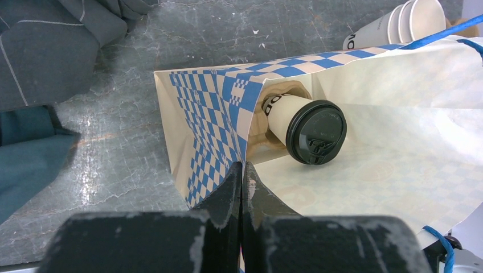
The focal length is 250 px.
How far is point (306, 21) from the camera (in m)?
0.452
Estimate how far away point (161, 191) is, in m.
0.368
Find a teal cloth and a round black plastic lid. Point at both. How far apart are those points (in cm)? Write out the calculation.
Teal cloth: pixel (36, 144), depth: about 25.6 cm
Round black plastic lid: pixel (317, 126), depth: about 30.5 cm
Offset across the image: about 31.0 cm
Depth offset = 30.5 - 25.6 = 4.9 cm
Distance = sqrt(offset across the image^2 + depth offset^2) = sqrt(31.0^2 + 4.9^2) = 31.4 cm
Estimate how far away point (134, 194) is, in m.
0.353
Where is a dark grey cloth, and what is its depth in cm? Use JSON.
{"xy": [56, 31], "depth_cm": 22.4}
